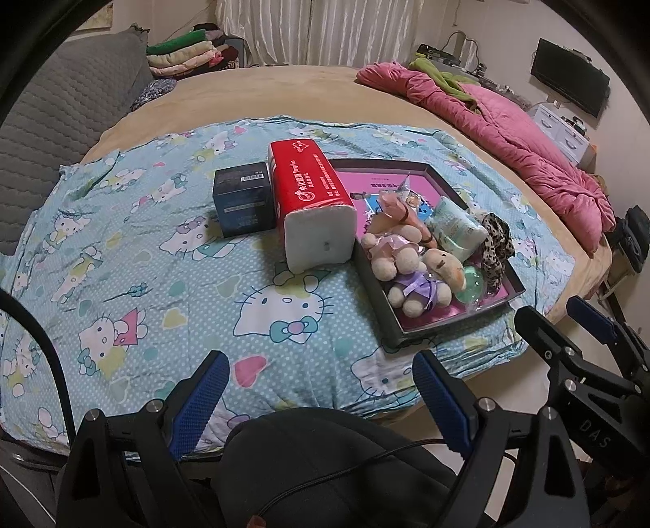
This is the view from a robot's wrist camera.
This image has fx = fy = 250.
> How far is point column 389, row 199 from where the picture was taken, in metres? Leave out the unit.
0.255
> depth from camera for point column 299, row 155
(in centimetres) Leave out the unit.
29.0
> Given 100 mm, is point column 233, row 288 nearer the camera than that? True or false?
false
